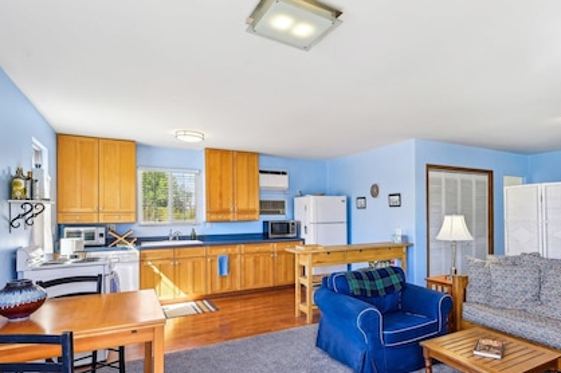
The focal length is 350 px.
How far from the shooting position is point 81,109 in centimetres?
413

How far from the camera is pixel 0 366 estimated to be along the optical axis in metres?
1.62

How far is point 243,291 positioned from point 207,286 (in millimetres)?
632

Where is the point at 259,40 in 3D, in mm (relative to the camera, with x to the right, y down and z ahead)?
(-108, -919, 2386)

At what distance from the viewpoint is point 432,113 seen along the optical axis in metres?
3.73

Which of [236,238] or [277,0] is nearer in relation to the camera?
[277,0]

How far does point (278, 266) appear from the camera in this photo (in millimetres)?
6308

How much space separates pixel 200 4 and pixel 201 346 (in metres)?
3.18

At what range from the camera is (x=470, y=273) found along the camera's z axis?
3410mm

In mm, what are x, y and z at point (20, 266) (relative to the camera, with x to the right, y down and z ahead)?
(-2208, 719, 3390)

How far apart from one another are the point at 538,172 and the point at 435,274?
297 cm

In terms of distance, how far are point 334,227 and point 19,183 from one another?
437 cm

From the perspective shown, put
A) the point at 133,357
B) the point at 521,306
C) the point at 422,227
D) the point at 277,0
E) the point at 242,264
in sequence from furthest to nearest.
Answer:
the point at 242,264 > the point at 422,227 > the point at 133,357 > the point at 521,306 > the point at 277,0

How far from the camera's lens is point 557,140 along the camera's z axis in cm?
477

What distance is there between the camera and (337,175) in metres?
6.98

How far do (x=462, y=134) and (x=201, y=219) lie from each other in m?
4.50

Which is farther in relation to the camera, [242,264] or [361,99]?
[242,264]

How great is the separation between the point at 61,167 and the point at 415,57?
489 cm

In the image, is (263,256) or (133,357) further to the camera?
(263,256)

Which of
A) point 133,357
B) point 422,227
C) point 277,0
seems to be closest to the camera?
point 277,0

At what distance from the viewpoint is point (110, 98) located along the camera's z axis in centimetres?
372

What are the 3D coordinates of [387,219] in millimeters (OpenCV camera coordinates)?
(1746, 543, 5458)

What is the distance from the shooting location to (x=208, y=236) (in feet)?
21.3
